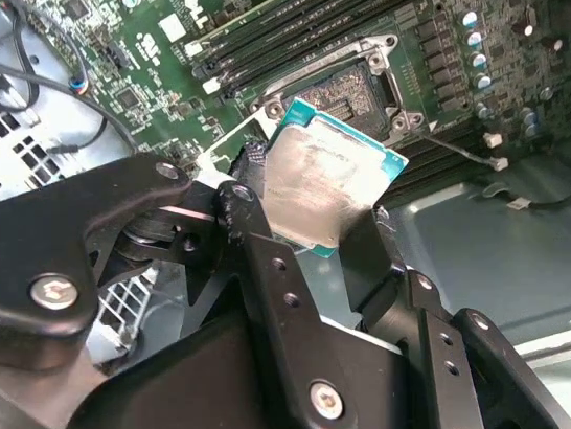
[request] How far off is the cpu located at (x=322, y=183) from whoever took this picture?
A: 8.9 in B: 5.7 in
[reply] B: 5.7 in
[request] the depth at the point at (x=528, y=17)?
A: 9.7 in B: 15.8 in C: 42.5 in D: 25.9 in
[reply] A: 9.7 in
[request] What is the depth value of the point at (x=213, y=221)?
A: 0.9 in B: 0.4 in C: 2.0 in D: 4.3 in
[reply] D: 4.3 in
